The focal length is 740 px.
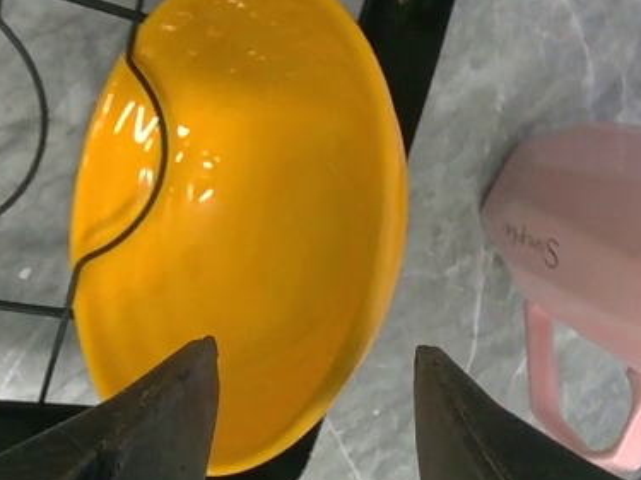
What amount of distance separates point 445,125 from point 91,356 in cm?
15.8

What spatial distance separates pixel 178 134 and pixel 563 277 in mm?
134

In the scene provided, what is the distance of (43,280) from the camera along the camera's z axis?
9.71 inches

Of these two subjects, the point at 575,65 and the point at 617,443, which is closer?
the point at 617,443

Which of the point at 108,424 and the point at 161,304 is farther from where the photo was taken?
the point at 161,304

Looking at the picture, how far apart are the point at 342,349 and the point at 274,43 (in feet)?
0.257

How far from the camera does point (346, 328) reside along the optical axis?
0.511 ft

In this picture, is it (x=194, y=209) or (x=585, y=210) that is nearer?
(x=194, y=209)

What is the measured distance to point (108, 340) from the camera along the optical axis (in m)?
0.219

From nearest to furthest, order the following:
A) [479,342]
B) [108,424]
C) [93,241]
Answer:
[108,424] < [93,241] < [479,342]

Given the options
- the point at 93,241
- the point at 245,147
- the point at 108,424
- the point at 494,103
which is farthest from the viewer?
the point at 494,103

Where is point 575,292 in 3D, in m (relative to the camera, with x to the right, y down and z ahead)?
(0.084, 0.018, 0.242)

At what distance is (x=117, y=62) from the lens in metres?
0.237

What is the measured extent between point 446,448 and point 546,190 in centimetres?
18.0

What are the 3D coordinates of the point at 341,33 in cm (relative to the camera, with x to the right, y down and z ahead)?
(0.4, -4.4, 16.0)

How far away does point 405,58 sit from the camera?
213 mm

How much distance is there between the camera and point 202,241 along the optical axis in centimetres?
21.3

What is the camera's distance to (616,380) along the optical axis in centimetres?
36.9

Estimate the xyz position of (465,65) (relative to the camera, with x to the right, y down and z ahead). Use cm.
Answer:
(5.6, -6.7, 28.7)

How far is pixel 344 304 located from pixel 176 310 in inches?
2.74

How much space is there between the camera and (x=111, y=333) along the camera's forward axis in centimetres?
21.9

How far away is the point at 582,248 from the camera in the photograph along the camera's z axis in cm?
23.6

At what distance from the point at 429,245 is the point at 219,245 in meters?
0.119
